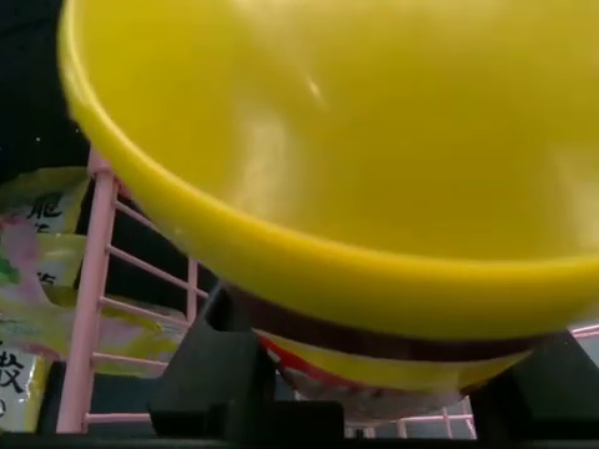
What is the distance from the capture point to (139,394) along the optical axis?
1.213 ft

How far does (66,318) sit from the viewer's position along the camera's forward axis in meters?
0.253

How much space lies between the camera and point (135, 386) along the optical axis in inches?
14.67

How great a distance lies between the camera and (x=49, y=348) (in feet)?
1.057

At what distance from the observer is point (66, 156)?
1.548ft

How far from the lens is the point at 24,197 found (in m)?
0.486

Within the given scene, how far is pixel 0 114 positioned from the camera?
428mm

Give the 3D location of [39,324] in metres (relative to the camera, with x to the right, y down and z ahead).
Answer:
(-0.165, 0.064, 0.277)

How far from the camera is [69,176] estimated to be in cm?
48.0

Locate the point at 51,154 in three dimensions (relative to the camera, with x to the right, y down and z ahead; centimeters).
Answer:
(-26.9, -7.7, 47.2)

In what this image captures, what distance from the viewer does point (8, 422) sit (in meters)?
0.386

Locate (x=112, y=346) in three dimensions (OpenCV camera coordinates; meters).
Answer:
(-0.127, 0.083, 0.294)
